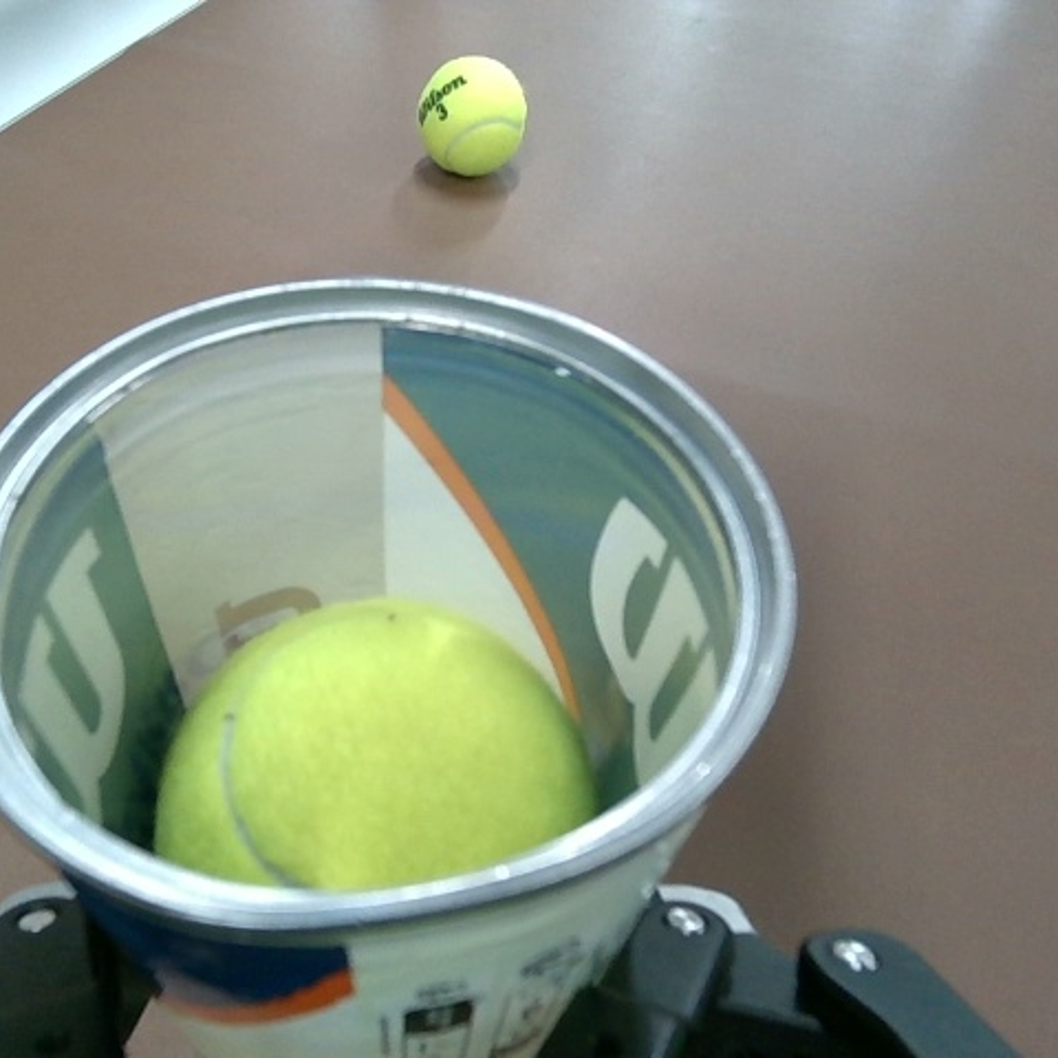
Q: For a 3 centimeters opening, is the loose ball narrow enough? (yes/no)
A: No
